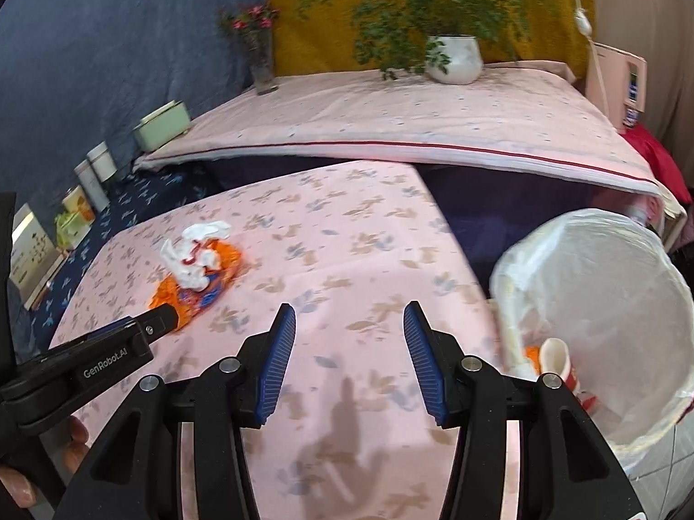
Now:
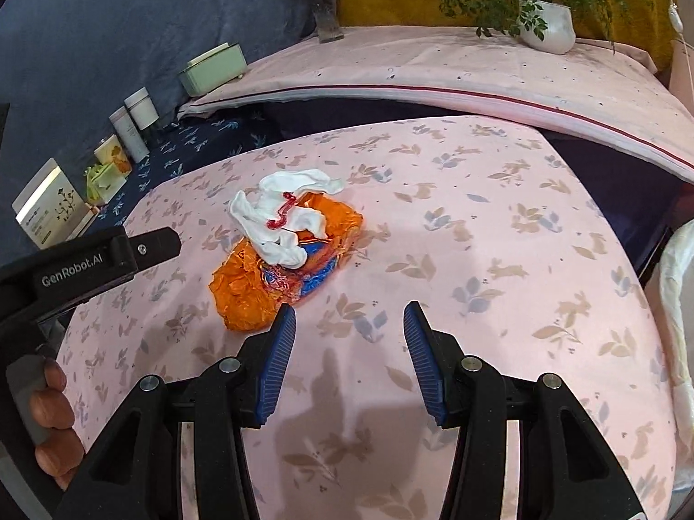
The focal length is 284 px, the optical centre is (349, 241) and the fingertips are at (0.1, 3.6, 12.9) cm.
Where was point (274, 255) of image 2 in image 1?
[185, 282]
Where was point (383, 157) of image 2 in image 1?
[271, 206]
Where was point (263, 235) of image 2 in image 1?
[181, 269]
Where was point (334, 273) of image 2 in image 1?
[223, 293]
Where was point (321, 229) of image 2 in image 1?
[216, 263]
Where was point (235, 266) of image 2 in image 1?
[163, 291]
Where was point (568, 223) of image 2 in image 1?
[401, 242]
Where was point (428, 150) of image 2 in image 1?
[305, 197]
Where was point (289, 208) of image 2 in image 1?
[198, 250]
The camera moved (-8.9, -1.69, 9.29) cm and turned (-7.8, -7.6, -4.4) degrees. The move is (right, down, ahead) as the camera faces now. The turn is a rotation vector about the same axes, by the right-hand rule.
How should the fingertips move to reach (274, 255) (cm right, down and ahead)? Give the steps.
Same point in image 1: (185, 282)
Lens distortion: too large to triangulate
Depth: about 20.4 cm
Right of the camera = (x - centre x) * depth / focal length = (274 - 349) * 20.4 / 284 = -5.4 cm
Down from the camera = (y - centre y) * depth / focal length = (255 - 241) * 20.4 / 284 = 1.0 cm
From the fingertips = (right, down, depth) - fingertips = (-5.4, 1.0, 20.4) - (0.1, 3.6, 12.9) = (-5.5, -2.6, 7.5) cm
Between the fingers? no
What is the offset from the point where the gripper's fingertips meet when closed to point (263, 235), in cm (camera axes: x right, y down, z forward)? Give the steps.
Same point in image 1: (181, 269)
Lens distortion: too large to triangulate
Depth: about 21.7 cm
Right of the camera: about -6.8 cm
Down from the camera: about -0.4 cm
From the fingertips = (right, down, depth) - fingertips = (-6.8, -0.4, 21.7) - (0.1, 3.6, 12.9) = (-6.9, -4.0, 8.8) cm
Between the fingers? no
